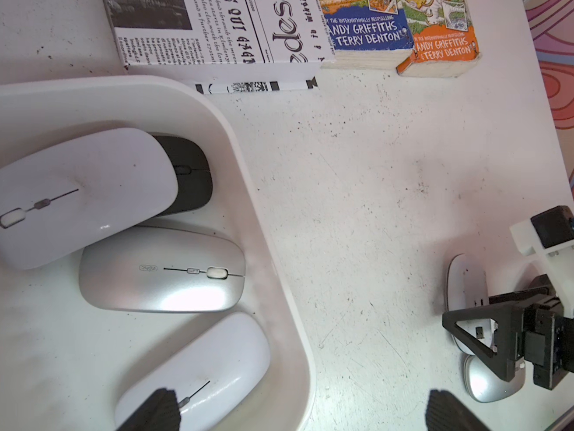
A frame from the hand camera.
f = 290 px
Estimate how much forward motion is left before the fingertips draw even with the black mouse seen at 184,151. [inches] 6.8in.
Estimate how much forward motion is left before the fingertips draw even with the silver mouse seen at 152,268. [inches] 4.5in.
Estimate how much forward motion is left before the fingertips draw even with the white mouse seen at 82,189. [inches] 4.4in.
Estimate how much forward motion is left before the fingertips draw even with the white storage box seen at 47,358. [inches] 3.0in.
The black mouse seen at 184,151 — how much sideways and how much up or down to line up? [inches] 4.0in to the left; 1.7in up.
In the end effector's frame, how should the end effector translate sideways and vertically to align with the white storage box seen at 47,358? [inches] 6.9in to the left; 2.5in down.
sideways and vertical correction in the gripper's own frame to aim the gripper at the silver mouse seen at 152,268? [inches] 4.5in to the left; 0.9in down.
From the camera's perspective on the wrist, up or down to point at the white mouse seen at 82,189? Up.
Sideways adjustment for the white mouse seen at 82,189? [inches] 5.6in to the left.
